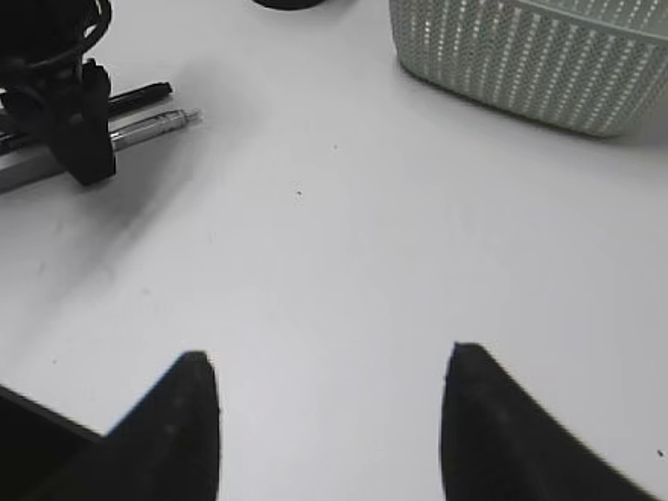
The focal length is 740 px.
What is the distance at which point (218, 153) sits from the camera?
467 mm

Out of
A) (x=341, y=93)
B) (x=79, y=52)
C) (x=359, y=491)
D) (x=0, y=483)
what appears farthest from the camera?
(x=0, y=483)

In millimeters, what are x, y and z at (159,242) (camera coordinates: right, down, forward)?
(-98, -4, 420)

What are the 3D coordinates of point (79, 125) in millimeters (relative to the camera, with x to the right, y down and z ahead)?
(-135, -66, 399)

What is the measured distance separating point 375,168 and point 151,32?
203 mm

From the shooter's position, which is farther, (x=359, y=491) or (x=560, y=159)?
(x=560, y=159)

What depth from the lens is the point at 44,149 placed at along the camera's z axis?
1.517ft

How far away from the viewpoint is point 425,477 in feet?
1.121

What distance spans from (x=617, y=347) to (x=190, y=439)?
0.336 meters

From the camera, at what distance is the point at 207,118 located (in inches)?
19.15

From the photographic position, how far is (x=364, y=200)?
17.59 inches

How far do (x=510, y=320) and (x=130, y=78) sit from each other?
29.9 centimetres

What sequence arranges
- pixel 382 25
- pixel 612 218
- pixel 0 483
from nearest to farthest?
pixel 612 218 → pixel 382 25 → pixel 0 483

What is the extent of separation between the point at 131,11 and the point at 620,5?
1.176ft

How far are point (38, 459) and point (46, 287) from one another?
70.9 centimetres

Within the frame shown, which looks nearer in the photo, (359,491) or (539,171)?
(359,491)

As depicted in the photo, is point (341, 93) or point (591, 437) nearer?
point (591, 437)

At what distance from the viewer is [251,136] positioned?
477 mm

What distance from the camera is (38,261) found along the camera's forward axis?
40.9 cm

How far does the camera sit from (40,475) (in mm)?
999

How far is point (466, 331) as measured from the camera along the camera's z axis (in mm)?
391

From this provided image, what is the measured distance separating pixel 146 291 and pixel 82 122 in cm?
9.5

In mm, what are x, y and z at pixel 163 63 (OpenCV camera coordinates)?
(-118, -129, 519)
